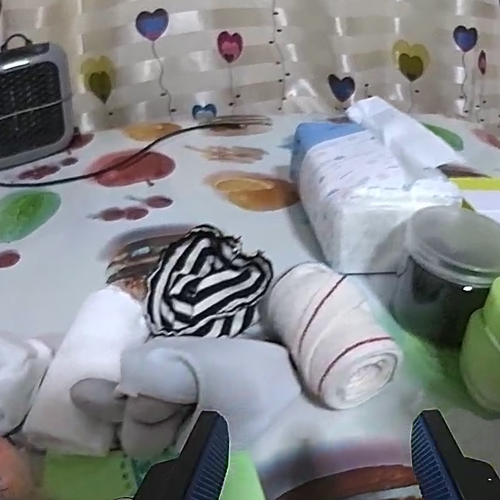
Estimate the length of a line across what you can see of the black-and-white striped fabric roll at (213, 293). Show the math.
Real size ≈ 6.4 cm
Edge pixels: (155, 268), (257, 312)
Size in the image = √((257 - 155)² + (312 - 268)²) = 111 px
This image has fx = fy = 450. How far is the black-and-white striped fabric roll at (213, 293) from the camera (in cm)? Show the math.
Distance from the camera = focal length · real size / size in the image = 450 · 6.4 / 111 = 25.9 cm
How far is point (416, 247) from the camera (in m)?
0.240
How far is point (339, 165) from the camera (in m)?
0.294
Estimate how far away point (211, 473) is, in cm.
9.9
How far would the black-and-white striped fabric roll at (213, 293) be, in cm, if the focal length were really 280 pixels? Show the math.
Distance from the camera = focal length · real size / size in the image = 280 · 6.4 / 111 = 16.1 cm
